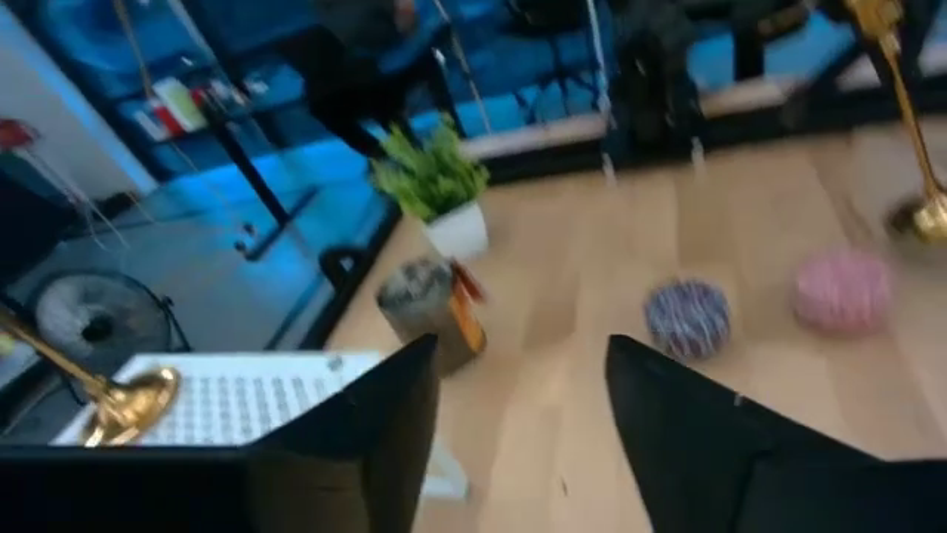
[INFO] move to the gold candle stick holder located at 133,401 in tool frame: left 23.1cm, then down 12.6cm, then forward 15.9cm
